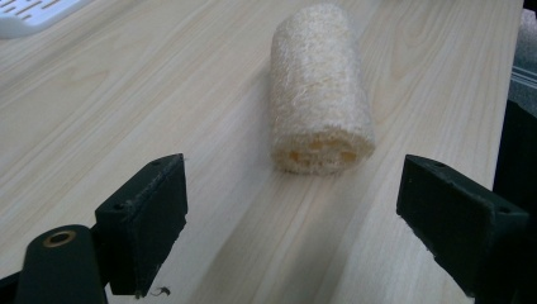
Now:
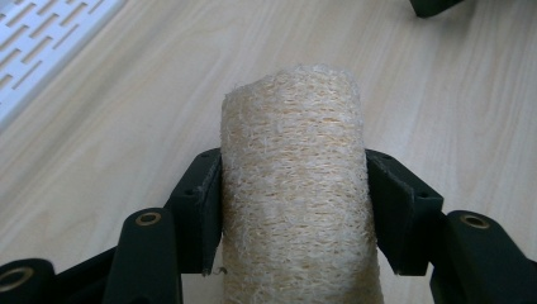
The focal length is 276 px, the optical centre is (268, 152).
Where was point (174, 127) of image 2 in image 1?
[175, 28]
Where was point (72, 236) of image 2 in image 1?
[89, 80]
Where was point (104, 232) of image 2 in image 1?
[112, 80]
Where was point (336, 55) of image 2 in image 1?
out of view
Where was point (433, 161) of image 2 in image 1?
[372, 59]
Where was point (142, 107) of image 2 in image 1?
[154, 16]
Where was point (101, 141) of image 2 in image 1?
[121, 32]
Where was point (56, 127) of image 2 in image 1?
[91, 23]
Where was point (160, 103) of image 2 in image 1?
[167, 15]
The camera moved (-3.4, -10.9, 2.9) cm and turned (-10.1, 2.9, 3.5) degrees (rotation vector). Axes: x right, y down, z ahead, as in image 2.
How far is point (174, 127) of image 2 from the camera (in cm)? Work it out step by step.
In image 1: (175, 28)
Lens distortion: small
Corrected for the turn = (175, 28) rotated by (10.1, -2.9, -3.5) degrees = (139, -32)
Shift in y = -32 − 127 = -159 px
Pixels from centre = -32 − 152 = -184 px
Depth = (focal length × move down − pixels from centre × move ahead) / shift = (276 × (-10.9) − (-184) × 2.9) / (-159) = (-3008.4 − (-533.6)) / (-159) = -2474.8 / (-159) = 15.6 cm
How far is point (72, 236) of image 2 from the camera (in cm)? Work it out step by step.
In image 1: (89, 80)
Lens distortion: small
Corrected for the turn = (89, 80) rotated by (10.1, -2.9, -3.5) degrees = (50, 34)
Shift in y = 34 − 236 = -202 px
Pixels from centre = 34 − 152 = -118 px
Depth = (focal length × move down − pixels from centre × move ahead) / shift = (276 × (-10.9) − (-118) × 2.9) / (-202) = (-3008.4 − (-342.2)) / (-202) = -2666.2 / (-202) = 13.2 cm
